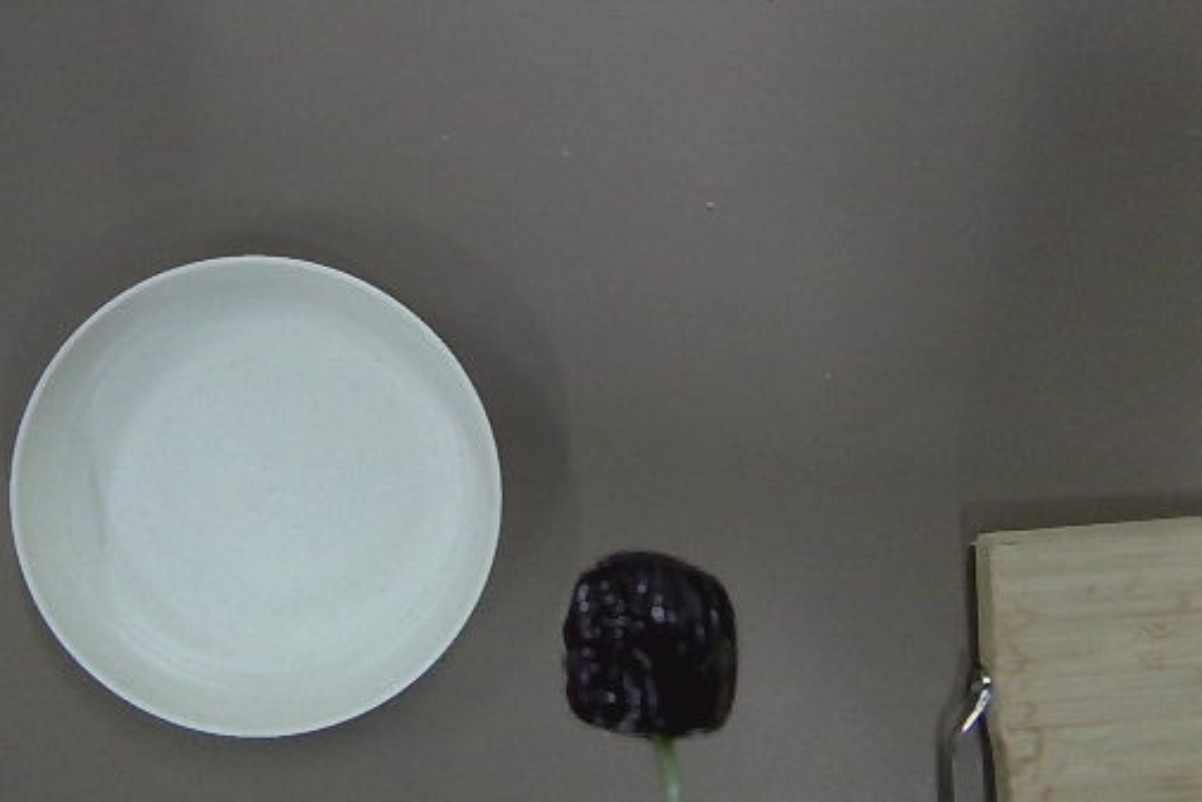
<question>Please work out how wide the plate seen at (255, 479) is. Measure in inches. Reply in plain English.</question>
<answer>The span of the plate seen at (255, 479) from edge to edge is 7.8 in.</answer>
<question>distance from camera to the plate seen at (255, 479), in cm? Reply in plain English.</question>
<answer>Measured from the camera, the plate seen at (255, 479) is 47.2 cm away.</answer>
